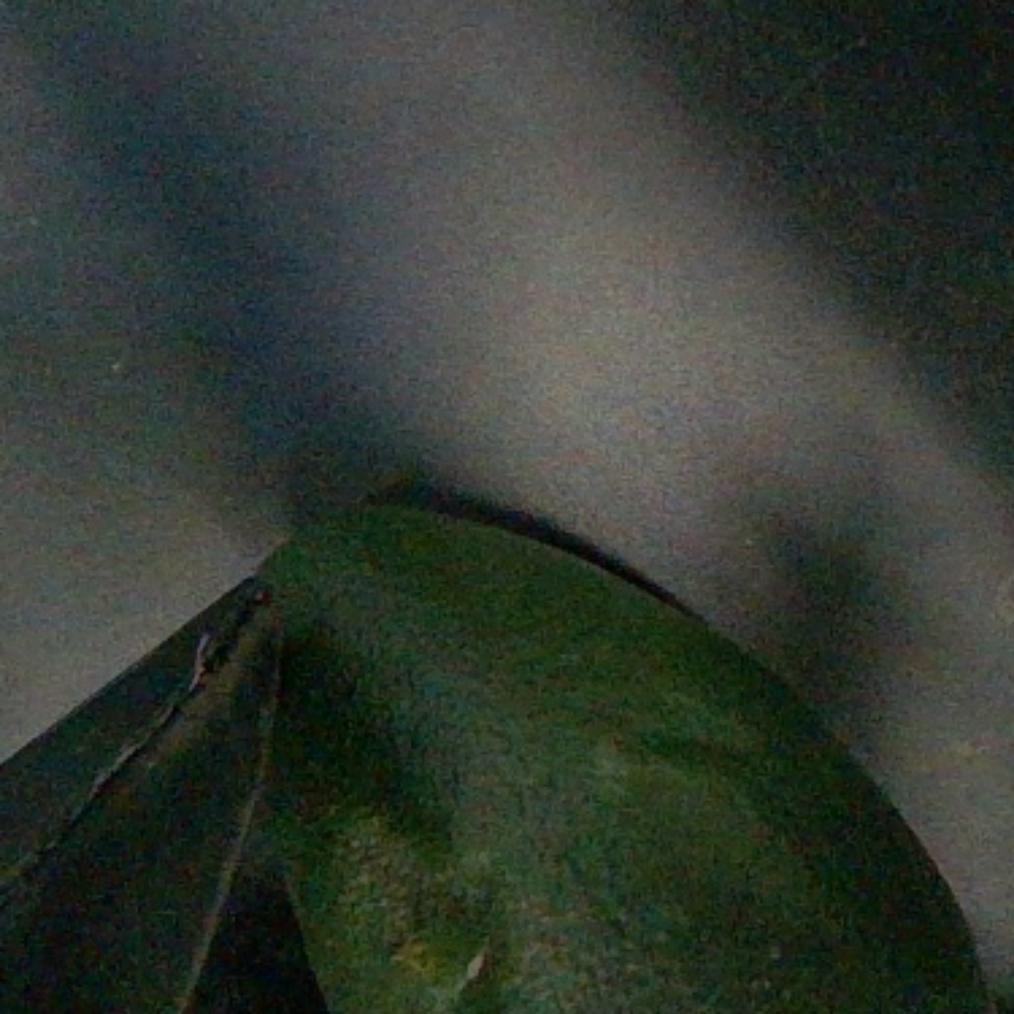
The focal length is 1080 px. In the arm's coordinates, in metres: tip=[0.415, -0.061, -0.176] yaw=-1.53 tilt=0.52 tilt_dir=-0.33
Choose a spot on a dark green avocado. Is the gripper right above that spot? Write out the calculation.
Dark green avocado: pixel (577, 809)
Going straight down, the gripper lands at: (656, 574)
Gap right in the picture ≈ -0.014 m
Gap up in the picture ≈ -0.010 m
Picture right, in the arm's axes = (cos(yaw), sin(yaw)) = (cos(-1.53), sin(-1.53)) = (0.041, -0.999)
Picture up, in the arm's axes = (-sin(yaw), cos(yaw)) = (0.999, 0.041)
Move = gap right × picture right + gap up × picture up = -0.014 × (0.041, -0.999) + (-0.010) × (0.999, 0.041) = (-0.011, 0.014) m
Goal = tip + move = (0.415, -0.061) + (-0.011, 0.014) = (0.404, -0.047) m
Distance to move = √((-0.011)² + 0.014²) = 0.018 m
Lined up (within 0.02 m)? 0.018 < 0.02, so yes
